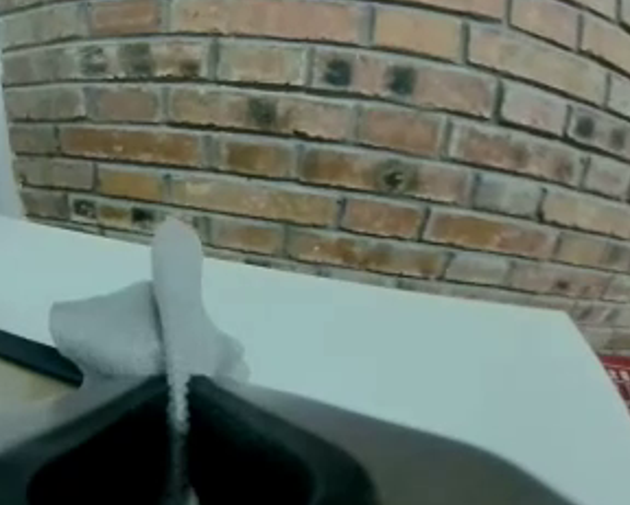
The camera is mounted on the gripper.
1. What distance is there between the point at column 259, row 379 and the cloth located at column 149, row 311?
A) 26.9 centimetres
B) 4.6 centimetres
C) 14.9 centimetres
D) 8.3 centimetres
D) 8.3 centimetres
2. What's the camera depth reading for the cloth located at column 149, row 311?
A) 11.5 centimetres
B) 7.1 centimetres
A) 11.5 centimetres
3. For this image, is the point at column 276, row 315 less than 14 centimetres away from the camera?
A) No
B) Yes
A) No
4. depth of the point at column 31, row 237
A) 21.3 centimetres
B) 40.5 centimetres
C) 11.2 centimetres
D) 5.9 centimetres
A) 21.3 centimetres
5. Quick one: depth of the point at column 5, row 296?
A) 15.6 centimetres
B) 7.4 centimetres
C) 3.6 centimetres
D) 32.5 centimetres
A) 15.6 centimetres
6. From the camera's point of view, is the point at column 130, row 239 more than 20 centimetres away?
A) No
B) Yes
B) Yes
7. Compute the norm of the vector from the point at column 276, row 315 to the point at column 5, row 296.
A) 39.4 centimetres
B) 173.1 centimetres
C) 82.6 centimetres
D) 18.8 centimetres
D) 18.8 centimetres
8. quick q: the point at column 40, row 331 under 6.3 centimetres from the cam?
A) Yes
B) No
B) No
